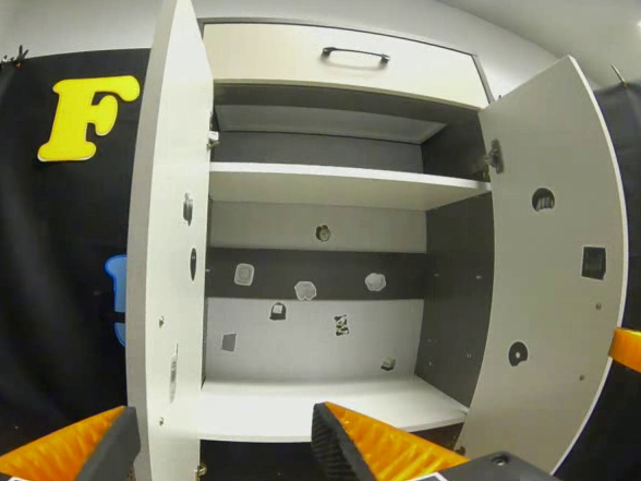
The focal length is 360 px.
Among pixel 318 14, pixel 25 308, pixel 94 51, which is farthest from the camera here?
pixel 318 14

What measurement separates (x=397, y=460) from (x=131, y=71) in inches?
43.67

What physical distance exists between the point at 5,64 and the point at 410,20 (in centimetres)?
179.6

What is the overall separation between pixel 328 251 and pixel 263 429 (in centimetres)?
43.7

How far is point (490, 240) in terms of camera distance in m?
0.566

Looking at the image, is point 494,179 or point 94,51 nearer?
point 494,179

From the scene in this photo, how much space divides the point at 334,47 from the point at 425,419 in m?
0.722

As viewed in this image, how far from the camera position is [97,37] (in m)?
0.887

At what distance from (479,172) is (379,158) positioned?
28.4 cm

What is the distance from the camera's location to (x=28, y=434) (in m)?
0.575

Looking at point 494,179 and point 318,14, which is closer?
point 494,179

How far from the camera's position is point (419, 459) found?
0.090 metres

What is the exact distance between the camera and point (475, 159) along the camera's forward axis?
59.3 centimetres

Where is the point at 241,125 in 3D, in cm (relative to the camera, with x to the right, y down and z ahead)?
(-15.9, -28.3, 70.5)

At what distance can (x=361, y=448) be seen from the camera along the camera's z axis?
0.100 meters

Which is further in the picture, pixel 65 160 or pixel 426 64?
pixel 65 160

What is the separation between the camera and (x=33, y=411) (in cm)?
59.9

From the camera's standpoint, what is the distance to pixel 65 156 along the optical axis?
699 millimetres

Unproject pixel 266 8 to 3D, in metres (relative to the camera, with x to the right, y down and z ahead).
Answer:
(-0.151, -1.218, 1.275)

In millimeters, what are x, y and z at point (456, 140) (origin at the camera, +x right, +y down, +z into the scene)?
(291, -226, 658)

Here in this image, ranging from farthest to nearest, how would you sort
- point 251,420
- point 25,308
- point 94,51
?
point 94,51
point 25,308
point 251,420

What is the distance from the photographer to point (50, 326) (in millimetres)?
654

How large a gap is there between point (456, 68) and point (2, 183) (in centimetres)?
110.3
